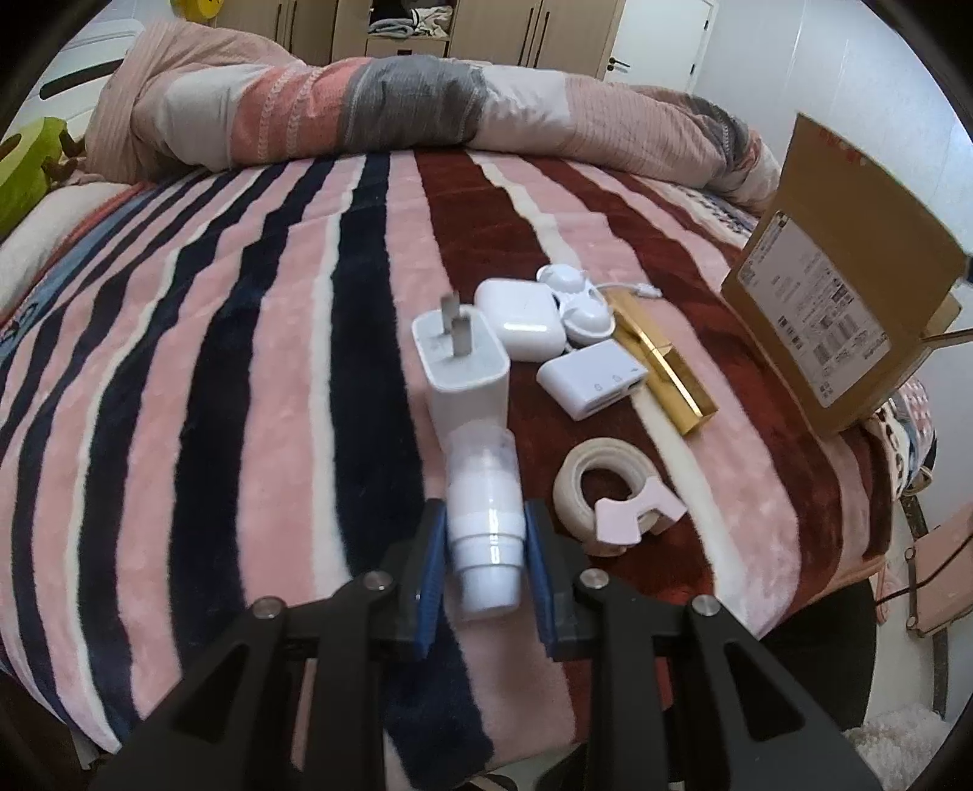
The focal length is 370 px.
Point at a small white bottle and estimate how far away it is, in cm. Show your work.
Location: (484, 517)
Edges: (448, 520), (524, 517)
Apparent size = sqrt((524 - 448)**2 + (520 - 517)**2) = 76 px
Actual size ~ 2.3 cm
Distance from the camera = focal length * actual size / apparent size = 370 * 2.3 / 76 = 11.2 cm
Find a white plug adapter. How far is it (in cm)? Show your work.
Location: (463, 365)
Edges: (452, 306), (477, 420)
Apparent size = sqrt((477 - 452)**2 + (420 - 306)**2) = 117 px
Actual size ~ 3.7 cm
Distance from the camera = focal length * actual size / apparent size = 370 * 3.7 / 117 = 11.7 cm
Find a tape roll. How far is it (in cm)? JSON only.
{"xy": [602, 487], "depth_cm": 14.2}
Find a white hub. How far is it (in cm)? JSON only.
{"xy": [590, 378], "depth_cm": 16.0}
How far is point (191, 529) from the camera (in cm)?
10.2
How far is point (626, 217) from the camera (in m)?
0.316
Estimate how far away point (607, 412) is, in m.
0.166
